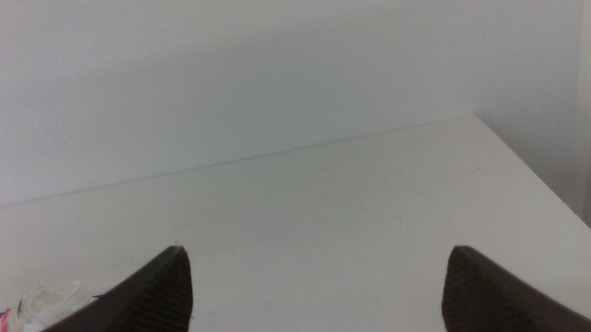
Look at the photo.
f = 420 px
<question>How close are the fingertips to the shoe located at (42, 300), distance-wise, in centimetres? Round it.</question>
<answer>38</answer>
